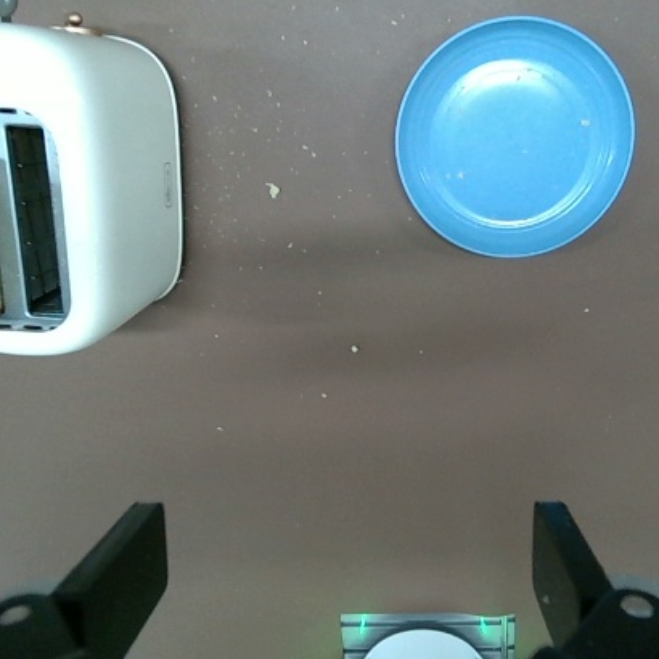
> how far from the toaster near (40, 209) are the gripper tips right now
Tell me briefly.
The distance separating the toaster near (40, 209) from the fingertips is 375 millimeters.
